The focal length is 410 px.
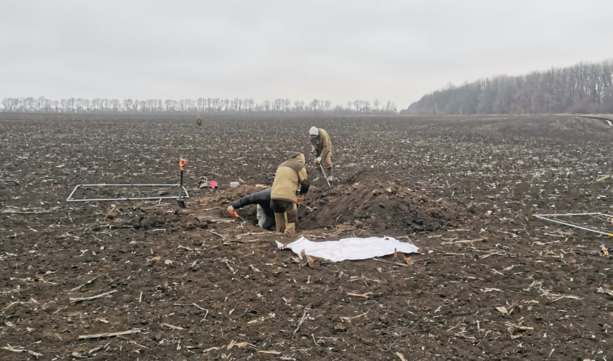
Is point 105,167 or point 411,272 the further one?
point 105,167

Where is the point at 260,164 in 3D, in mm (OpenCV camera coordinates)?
(-1758, -615, 15641)

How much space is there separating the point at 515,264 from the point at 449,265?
37.3 inches

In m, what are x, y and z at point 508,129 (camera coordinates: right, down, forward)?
(16.32, -4.15, 33.09)

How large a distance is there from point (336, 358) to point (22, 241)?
17.8ft

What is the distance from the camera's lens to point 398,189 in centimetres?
909

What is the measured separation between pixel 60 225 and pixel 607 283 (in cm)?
836

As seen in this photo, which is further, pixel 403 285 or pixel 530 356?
pixel 403 285

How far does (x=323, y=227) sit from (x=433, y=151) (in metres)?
13.1

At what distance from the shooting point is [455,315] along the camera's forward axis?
4457mm

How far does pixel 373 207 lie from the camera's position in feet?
25.3

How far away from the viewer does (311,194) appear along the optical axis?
10023 mm

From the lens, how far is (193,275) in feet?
17.4

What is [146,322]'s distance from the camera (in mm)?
4215

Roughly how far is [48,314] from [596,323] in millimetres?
5717

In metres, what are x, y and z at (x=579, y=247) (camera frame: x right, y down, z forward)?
(4.25, 1.04, 6.37)

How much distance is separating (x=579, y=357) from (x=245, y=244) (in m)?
4.32

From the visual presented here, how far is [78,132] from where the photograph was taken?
27172 millimetres

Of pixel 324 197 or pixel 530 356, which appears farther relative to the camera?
pixel 324 197

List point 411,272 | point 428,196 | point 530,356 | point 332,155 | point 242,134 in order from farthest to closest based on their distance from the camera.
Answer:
point 242,134, point 332,155, point 428,196, point 411,272, point 530,356

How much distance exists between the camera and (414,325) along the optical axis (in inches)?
168

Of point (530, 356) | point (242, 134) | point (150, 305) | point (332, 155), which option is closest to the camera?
point (530, 356)

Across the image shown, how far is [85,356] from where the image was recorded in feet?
12.0
